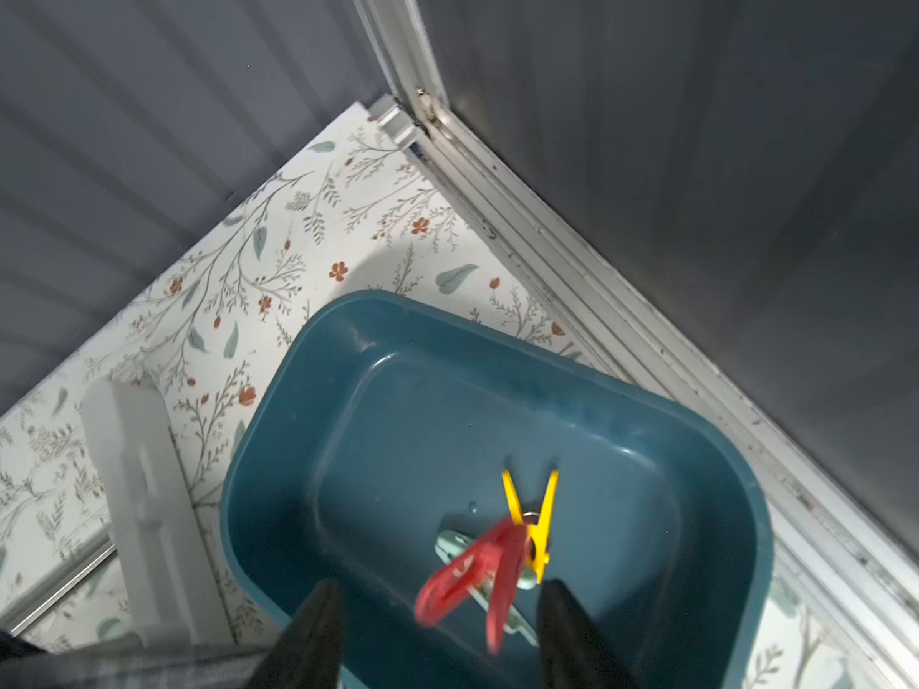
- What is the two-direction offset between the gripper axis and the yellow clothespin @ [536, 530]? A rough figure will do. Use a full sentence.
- The sideways and vertical offset from the gripper's axis to the yellow clothespin @ [536, 530] is 47 mm right and 88 mm down.
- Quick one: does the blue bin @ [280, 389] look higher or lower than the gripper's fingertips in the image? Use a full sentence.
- The blue bin @ [280, 389] is higher in the image.
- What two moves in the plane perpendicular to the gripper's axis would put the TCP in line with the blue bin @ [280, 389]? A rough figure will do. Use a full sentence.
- Aligning the claw with the blue bin @ [280, 389] in the gripper's own frame takes 99 mm left and 33 mm down.
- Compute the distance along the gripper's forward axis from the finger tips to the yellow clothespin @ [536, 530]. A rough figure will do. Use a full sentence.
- Along the gripper's pointing direction, the yellow clothespin @ [536, 530] lies ahead of the fingertips by 105 mm.
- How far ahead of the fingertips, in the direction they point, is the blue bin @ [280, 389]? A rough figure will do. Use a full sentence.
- Along where the gripper points, the separation between its tips and the blue bin @ [280, 389] is 151 mm.
